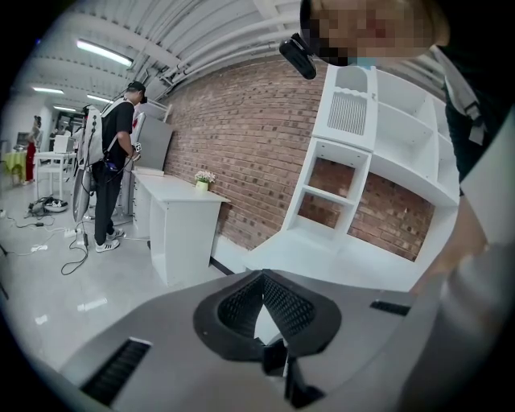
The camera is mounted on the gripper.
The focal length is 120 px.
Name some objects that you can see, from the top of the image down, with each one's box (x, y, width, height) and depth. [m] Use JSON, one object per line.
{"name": "white desk", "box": [133, 171, 96, 117], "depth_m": 0.692}
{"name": "potted flower", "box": [195, 171, 21, 20], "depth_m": 1.084}

